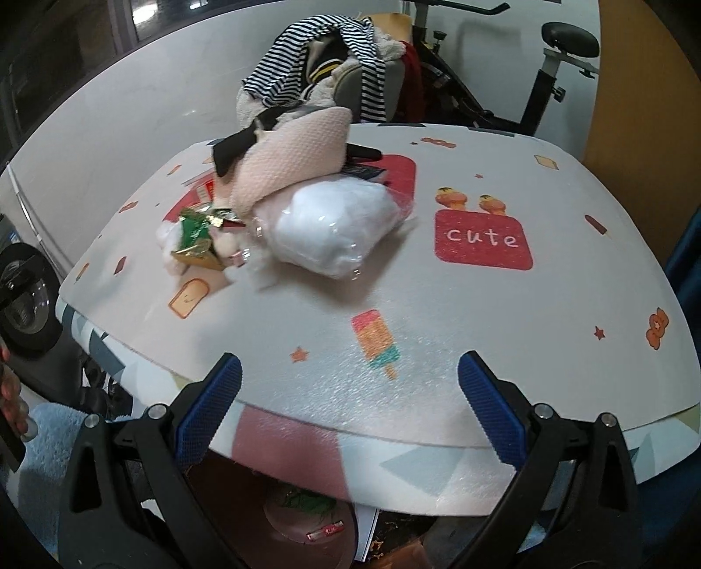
distance from camera to the beige waffle cloth at pixel (x=293, y=158)? (Unit: millimeters) A rough figure will do. -> Depth: 186 mm.
Give the depth of the crumpled green-and-gold wrapper at pixel (x=197, y=236) relative to the camera. (Unit: millimeters) A rough figure will do. -> Roughly 241 mm from the viewpoint.
Please report the distance between the lens and point (x=185, y=348). (Unit: millimeters) A rough figure will do. -> 195 mm.
